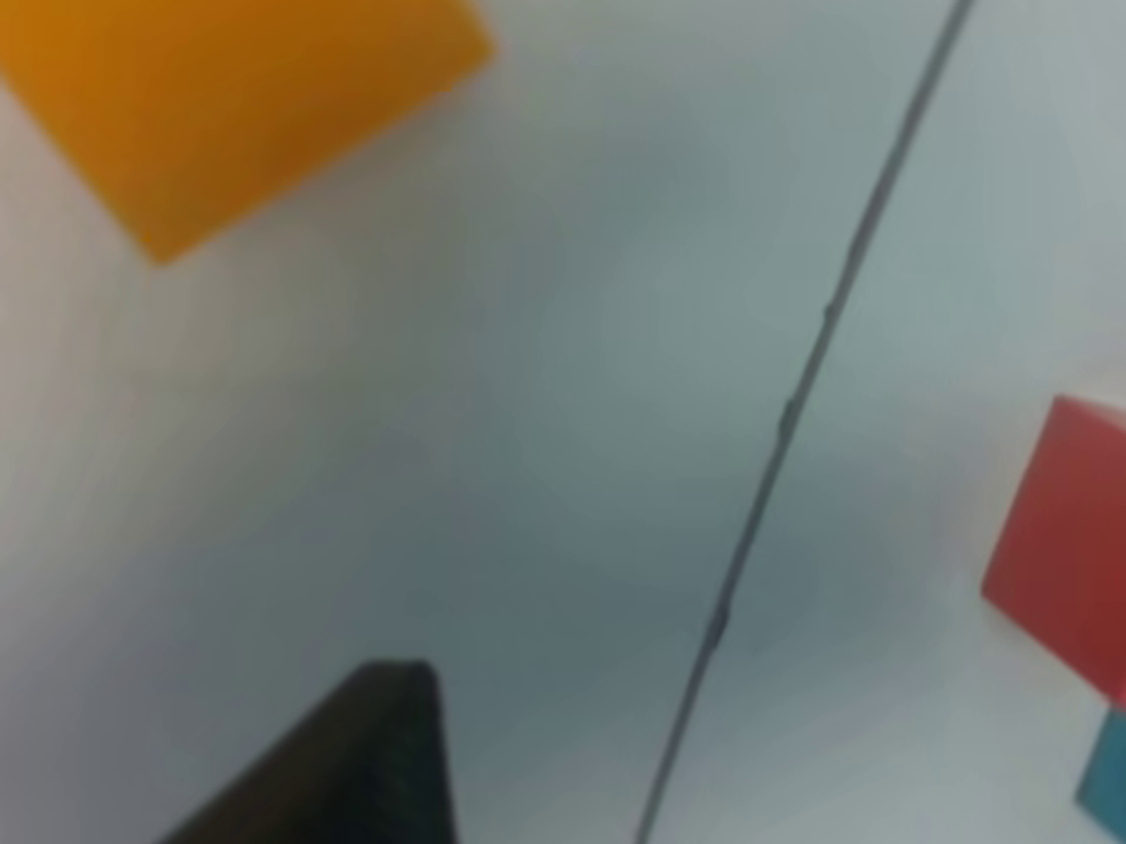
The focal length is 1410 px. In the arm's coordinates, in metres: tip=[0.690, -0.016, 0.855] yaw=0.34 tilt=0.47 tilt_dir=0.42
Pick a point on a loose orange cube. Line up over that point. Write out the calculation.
Loose orange cube: at (212, 5)
Where the gripper would land: (470, 374)
Gap right in the picture ≈ -0.032 m
Gap up in the picture ≈ 0.056 m
Picture right, in the arm's axes = (cos(yaw), sin(yaw)) = (cos(0.34), sin(0.34)) = (0.943, 0.333)
Picture up, in the arm's axes = (-sin(yaw), cos(yaw)) = (-0.333, 0.943)
Move = gap right × picture right + gap up × picture up = -0.032 × (0.943, 0.333) + 0.056 × (-0.333, 0.943) = (-0.049, 0.042) m
New position = tip + move = (0.690, -0.016) + (-0.049, 0.042) = (0.641, 0.026) m
Distance to move = √((-0.049)² + 0.042²) = 0.065 m
Lined up before the move (within 0.02 m)? 0.065 ≥ 0.02, so no
